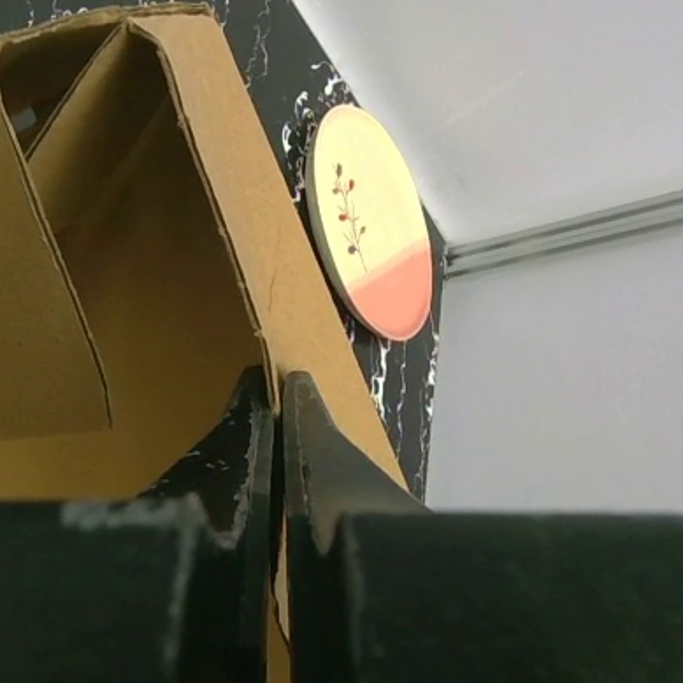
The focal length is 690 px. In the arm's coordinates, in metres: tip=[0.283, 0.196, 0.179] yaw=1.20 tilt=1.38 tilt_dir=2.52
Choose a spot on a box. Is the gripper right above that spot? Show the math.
Box: at (20, 255)
Where the gripper would land: (163, 409)
Offset right in the picture ≈ -0.059 m
Offset up in the picture ≈ 0.012 m
Picture right, in the arm's axes = (cos(yaw), sin(yaw)) = (cos(1.20), sin(1.20)) = (0.362, 0.932)
Picture up, in the arm's axes = (-sin(yaw), cos(yaw)) = (-0.932, 0.362)
Move = offset right * picture right + offset up * picture up = -0.059 * (0.362, 0.932) + 0.012 * (-0.932, 0.362) = (-0.033, -0.051) m
New position = tip + move = (0.283, 0.196) + (-0.033, -0.051) = (0.250, 0.145) m
Length of the move = sqrt((-0.033)^2 + (-0.051)^2) = 0.061 m
Lined up (within 0.02 m)? 0.061 >= 0.02, so no
